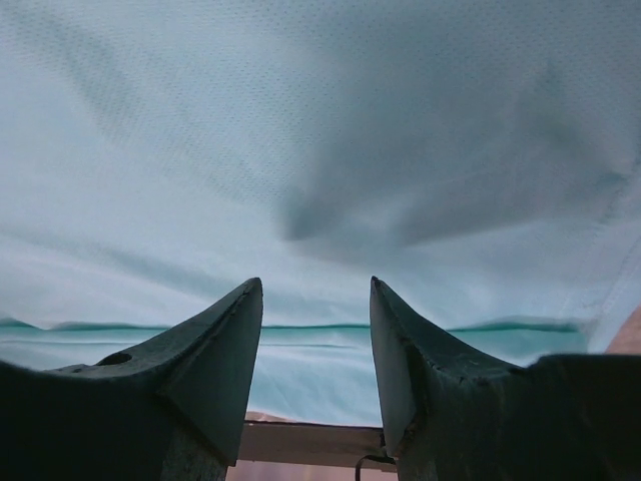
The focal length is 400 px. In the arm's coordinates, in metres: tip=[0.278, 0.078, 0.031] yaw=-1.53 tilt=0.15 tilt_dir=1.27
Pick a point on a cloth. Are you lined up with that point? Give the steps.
Cloth: pixel (437, 147)
Where the gripper would land: (323, 243)
Error right in the image ≈ 0.036 m
Error up in the image ≈ 0.051 m
Image right, in the arm's axes = (cos(yaw), sin(yaw)) = (cos(-1.53), sin(-1.53)) = (0.041, -0.999)
Image up, in the arm's axes = (-sin(yaw), cos(yaw)) = (0.999, 0.041)
Move = error right × image right + error up × image up = 0.036 × (0.041, -0.999) + 0.051 × (0.999, 0.041) = (0.052, -0.034) m
Target = tip + move = (0.278, 0.078) + (0.052, -0.034) = (0.330, 0.044) m
Length of the move = √(0.052² + (-0.034)²) = 0.062 m
Lined up (within 0.02 m)? 0.062 ≥ 0.02, so no
